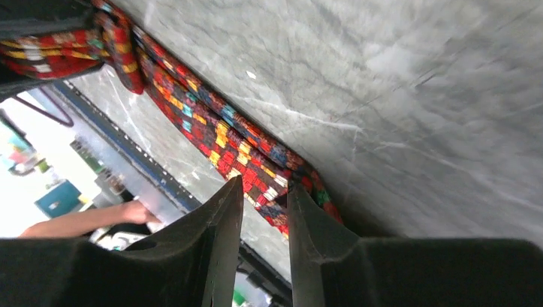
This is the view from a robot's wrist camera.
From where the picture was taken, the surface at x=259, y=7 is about 9.6 cm away.
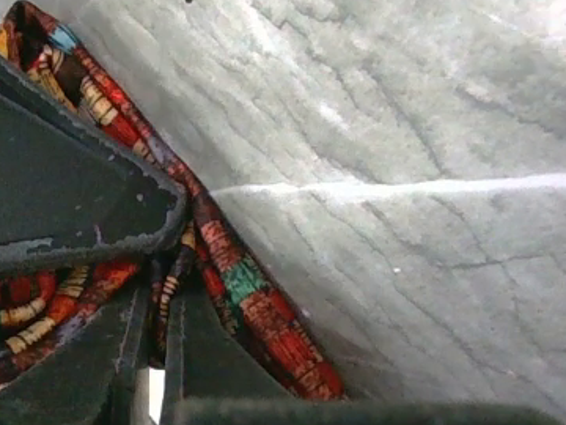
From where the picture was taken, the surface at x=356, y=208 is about 9.2 cm away.
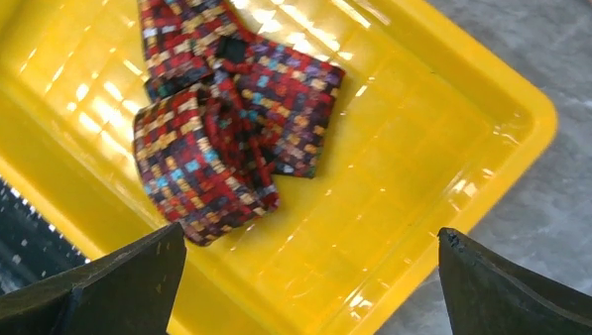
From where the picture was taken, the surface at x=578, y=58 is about 26.6 cm away.
